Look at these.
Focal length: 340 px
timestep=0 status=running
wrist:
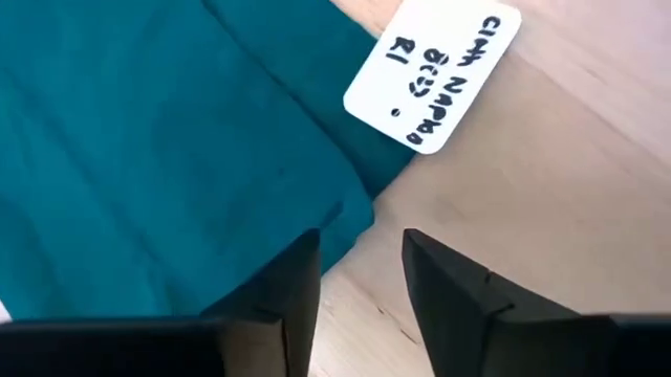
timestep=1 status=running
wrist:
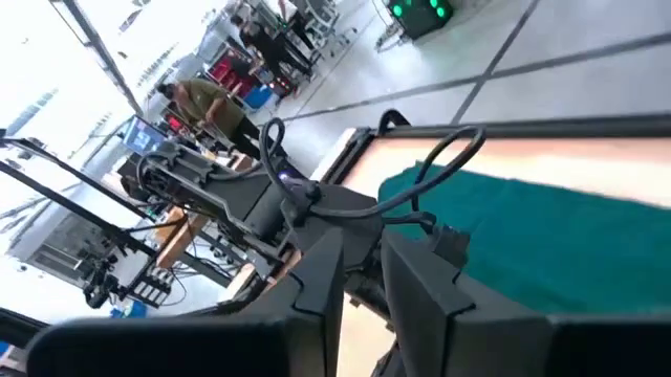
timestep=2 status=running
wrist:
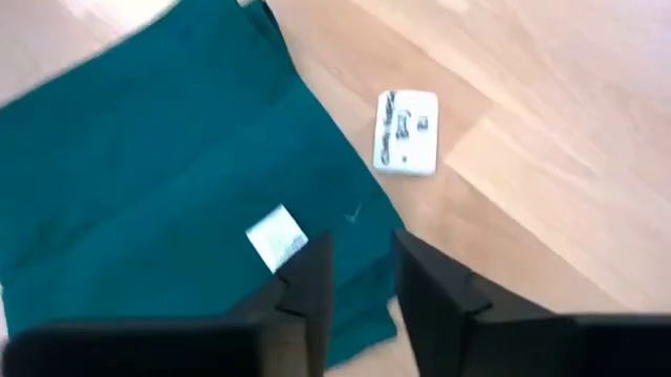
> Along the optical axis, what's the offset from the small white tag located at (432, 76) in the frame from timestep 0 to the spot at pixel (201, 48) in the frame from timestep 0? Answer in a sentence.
How much farther the spot at pixel (201, 48) in the frame from timestep 0 is than the small white tag located at (432, 76) in the frame from timestep 0 from the camera: 32 millimeters.
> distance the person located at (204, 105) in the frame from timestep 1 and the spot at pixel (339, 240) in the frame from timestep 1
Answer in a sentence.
The person located at (204, 105) in the frame from timestep 1 and the spot at pixel (339, 240) in the frame from timestep 1 are 3523 millimeters apart.
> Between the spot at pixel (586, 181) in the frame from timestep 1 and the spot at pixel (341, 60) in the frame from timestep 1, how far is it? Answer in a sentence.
The distance from the spot at pixel (341, 60) in the frame from timestep 1 to the spot at pixel (586, 181) in the frame from timestep 1 is 5167 millimeters.
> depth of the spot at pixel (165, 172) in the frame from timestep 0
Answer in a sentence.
The estimated depth of the spot at pixel (165, 172) in the frame from timestep 0 from the camera is 158 millimeters.
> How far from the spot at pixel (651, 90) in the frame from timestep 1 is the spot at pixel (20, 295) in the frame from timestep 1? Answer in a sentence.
The segment joining the spot at pixel (20, 295) in the frame from timestep 1 and the spot at pixel (651, 90) in the frame from timestep 1 has a length of 6175 millimeters.
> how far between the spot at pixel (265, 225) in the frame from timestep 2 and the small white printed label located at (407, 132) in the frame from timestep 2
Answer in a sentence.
distance from the spot at pixel (265, 225) in the frame from timestep 2 to the small white printed label located at (407, 132) in the frame from timestep 2 is roughly 97 millimeters
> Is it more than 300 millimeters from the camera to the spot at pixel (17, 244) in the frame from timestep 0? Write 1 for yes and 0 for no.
0
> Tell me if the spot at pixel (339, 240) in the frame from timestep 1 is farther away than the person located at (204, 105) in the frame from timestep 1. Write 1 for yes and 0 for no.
0
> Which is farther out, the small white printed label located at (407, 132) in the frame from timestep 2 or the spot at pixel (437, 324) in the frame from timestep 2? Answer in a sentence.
Depth comparison of the small white printed label located at (407, 132) in the frame from timestep 2 and the spot at pixel (437, 324) in the frame from timestep 2: the farther is the small white printed label located at (407, 132) in the frame from timestep 2.
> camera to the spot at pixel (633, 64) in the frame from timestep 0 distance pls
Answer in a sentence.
Along the camera's viewing axis, the spot at pixel (633, 64) in the frame from timestep 0 is 91 millimeters out.
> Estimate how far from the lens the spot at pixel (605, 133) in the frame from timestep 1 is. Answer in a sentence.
As far as I can tell, the spot at pixel (605, 133) in the frame from timestep 1 is 393 millimeters from the camera.
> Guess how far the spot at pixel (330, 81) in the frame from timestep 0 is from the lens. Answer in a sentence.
The camera sees the spot at pixel (330, 81) in the frame from timestep 0 at a depth of 123 millimeters.
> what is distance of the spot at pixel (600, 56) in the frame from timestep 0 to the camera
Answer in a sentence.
The depth of the spot at pixel (600, 56) in the frame from timestep 0 is 93 millimeters.
